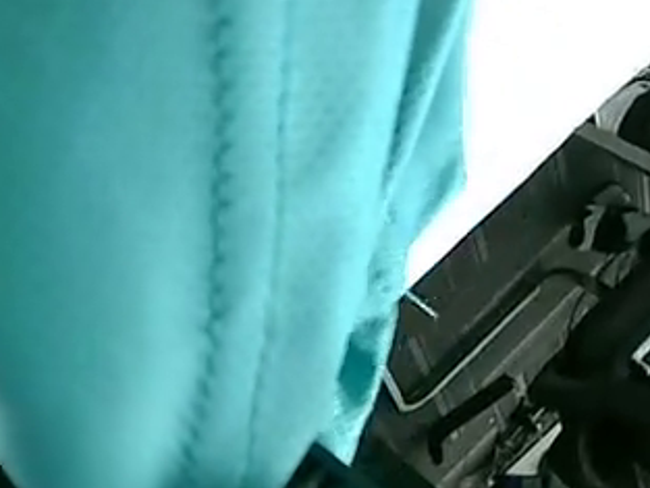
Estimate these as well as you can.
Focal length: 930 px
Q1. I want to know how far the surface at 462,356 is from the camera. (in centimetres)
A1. 212.7

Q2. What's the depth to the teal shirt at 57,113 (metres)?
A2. 0.087

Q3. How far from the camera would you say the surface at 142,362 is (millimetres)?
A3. 96

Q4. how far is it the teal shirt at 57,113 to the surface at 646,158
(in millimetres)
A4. 1719

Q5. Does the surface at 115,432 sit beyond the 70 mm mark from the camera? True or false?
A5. true

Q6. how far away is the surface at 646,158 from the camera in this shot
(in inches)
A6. 67.0

